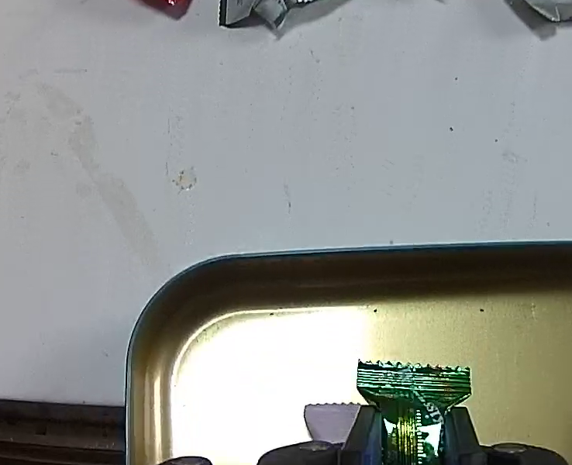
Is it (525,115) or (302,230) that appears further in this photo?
(525,115)

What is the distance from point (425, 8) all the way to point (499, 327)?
7.43 inches

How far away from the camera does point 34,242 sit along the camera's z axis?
24.6cm

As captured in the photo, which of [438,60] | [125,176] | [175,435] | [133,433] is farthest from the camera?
[438,60]

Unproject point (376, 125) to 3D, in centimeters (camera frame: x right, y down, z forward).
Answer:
(4.1, -5.1, 26.7)

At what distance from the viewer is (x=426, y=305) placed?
21.9 cm

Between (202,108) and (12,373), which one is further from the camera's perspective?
(202,108)

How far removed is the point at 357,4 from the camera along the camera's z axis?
305 mm

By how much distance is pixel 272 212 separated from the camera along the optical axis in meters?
0.248

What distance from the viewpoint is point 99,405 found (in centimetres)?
21.4

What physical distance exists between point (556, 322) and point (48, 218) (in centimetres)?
22.7

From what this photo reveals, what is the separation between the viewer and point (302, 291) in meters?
0.219

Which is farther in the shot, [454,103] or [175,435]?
[454,103]

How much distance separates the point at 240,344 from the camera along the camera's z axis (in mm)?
217

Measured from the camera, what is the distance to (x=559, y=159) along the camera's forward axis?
25.8 cm

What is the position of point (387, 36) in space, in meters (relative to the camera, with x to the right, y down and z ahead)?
(0.050, -0.106, 0.294)

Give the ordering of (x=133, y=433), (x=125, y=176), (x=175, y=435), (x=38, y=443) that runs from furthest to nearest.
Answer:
(x=125, y=176) → (x=38, y=443) → (x=175, y=435) → (x=133, y=433)

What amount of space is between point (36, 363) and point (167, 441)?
0.068 metres

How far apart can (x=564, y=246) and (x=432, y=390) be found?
0.095 meters

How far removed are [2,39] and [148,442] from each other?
9.96 inches

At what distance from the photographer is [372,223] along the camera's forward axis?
24.4cm

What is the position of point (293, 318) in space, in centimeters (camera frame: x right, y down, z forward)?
(0.3, 3.3, 22.0)

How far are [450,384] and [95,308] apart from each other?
154 mm
